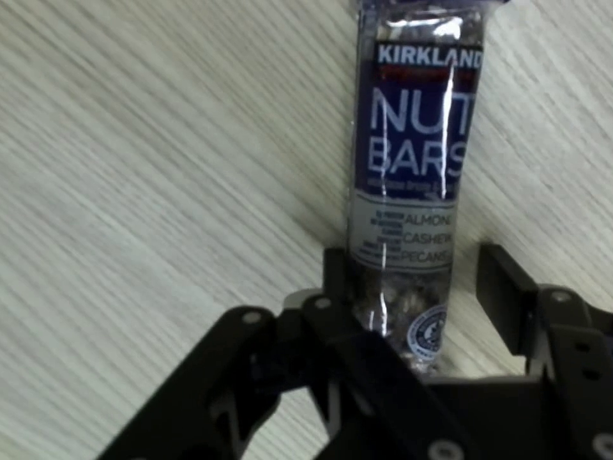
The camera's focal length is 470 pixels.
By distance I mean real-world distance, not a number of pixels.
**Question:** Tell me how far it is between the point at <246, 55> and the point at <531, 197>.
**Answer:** Roughly 4.2 in

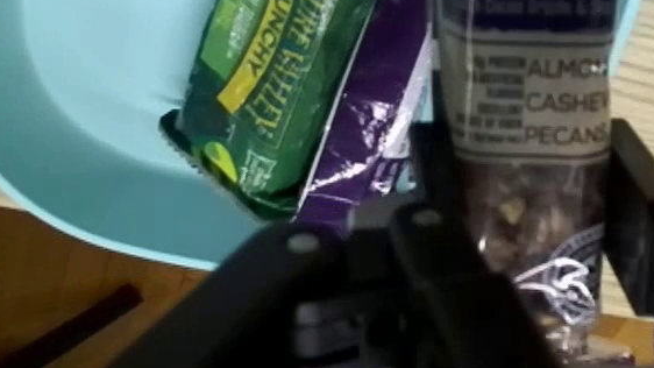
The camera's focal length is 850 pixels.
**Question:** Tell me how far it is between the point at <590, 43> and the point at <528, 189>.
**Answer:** Roughly 1.1 in

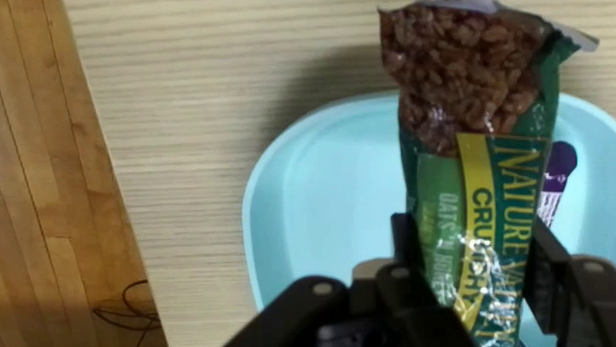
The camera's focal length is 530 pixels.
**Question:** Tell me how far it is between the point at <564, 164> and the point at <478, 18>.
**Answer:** Roughly 5.4 in

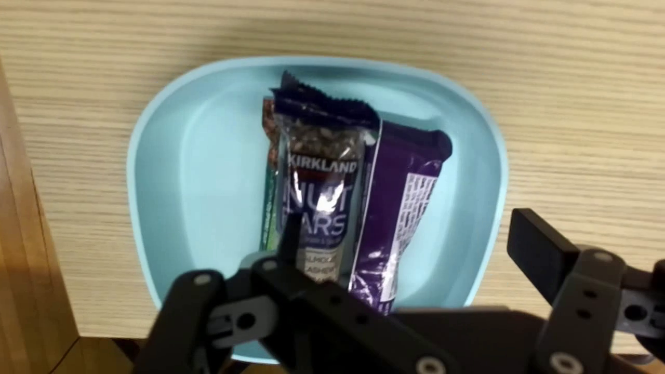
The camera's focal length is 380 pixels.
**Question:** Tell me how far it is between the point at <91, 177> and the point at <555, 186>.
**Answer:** Roughly 10.3 in

